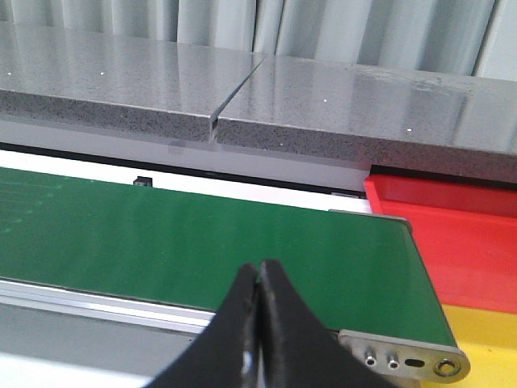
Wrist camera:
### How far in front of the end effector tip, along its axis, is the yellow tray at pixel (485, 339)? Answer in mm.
174

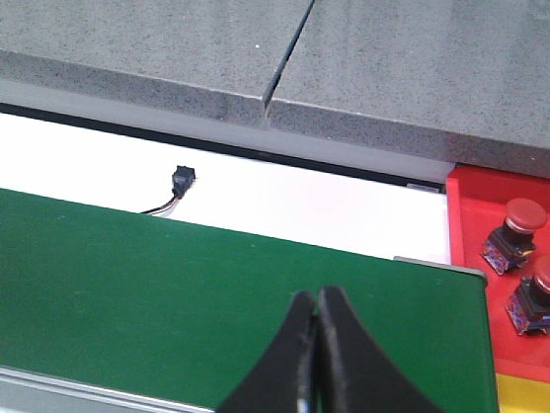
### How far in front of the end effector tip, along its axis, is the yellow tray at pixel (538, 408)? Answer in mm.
214

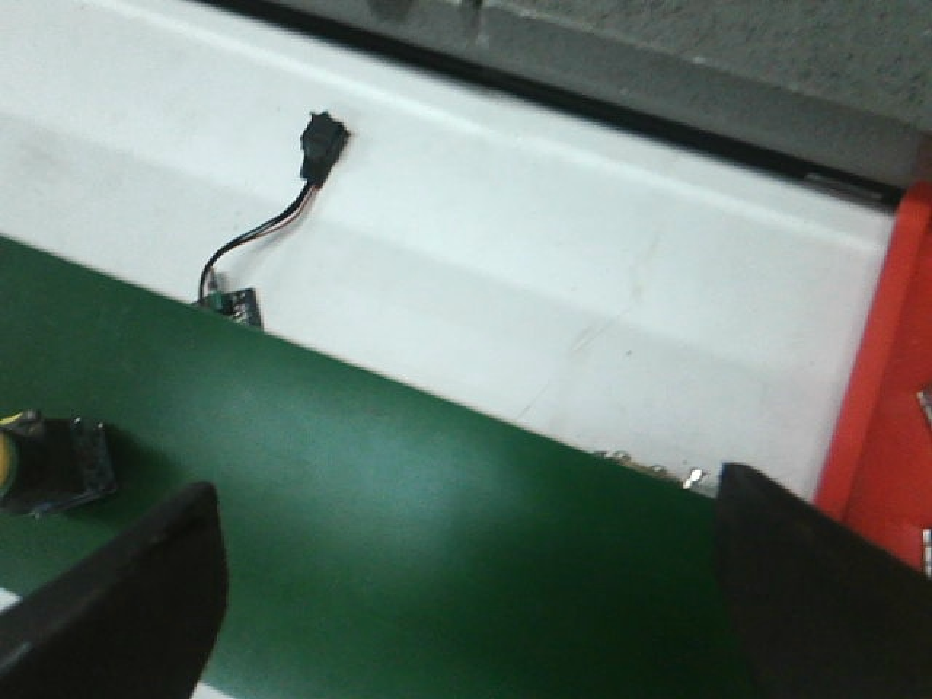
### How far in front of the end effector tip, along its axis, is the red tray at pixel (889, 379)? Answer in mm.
225

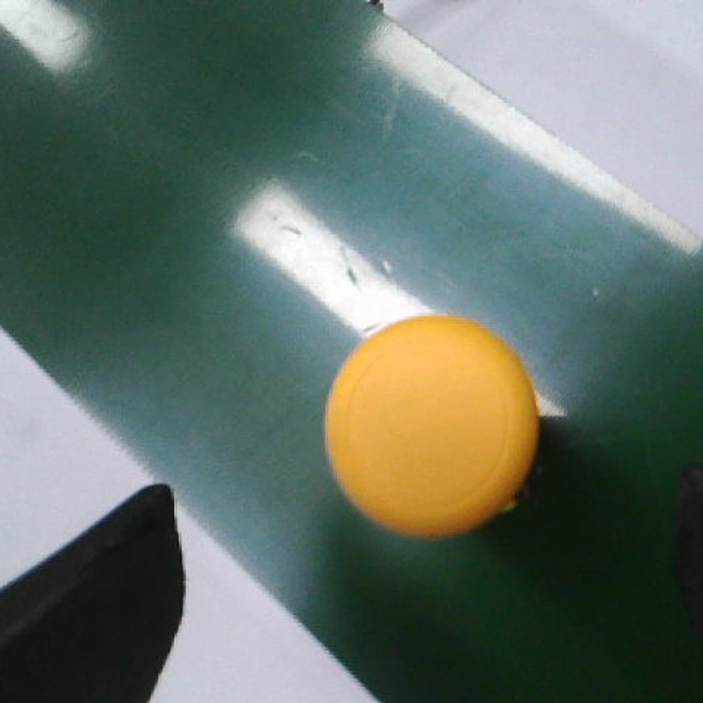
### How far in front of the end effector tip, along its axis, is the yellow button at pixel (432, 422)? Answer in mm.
12

